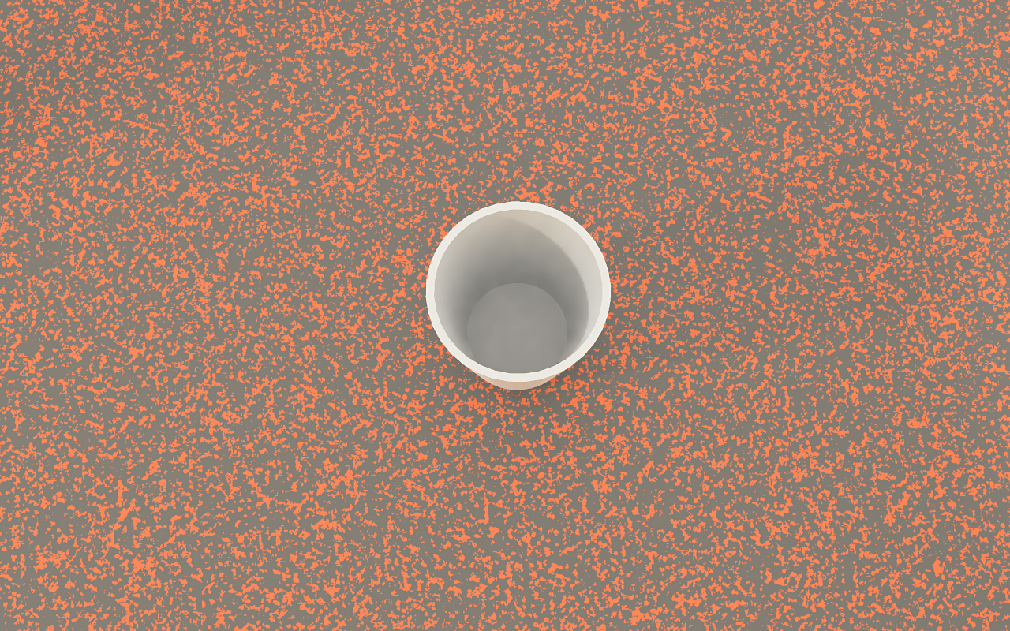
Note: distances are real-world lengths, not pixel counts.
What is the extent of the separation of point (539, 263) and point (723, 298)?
0.273ft

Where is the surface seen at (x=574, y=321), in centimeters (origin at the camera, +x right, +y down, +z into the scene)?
(2.8, 0.2, 64.4)

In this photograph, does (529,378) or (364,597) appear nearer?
(529,378)

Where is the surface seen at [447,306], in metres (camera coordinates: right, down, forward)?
(-0.022, -0.003, 0.613)

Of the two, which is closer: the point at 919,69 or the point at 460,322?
the point at 460,322

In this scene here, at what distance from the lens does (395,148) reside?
68.2 centimetres

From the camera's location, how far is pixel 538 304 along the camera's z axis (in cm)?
66.4

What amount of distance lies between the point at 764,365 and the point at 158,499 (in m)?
0.253

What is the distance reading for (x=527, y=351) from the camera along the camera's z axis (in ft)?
2.165

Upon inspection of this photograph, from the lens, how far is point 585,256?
1.965 feet

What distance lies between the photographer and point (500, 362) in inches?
25.94

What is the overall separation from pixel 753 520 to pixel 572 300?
115 mm

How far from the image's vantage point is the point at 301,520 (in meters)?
0.650

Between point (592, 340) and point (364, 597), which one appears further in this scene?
point (364, 597)

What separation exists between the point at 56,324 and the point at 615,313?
23.1cm

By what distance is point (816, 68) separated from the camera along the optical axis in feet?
2.260

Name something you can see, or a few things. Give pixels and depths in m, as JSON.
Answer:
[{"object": "cup", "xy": [518, 293], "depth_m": 0.665}]

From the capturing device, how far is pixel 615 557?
64.7 centimetres
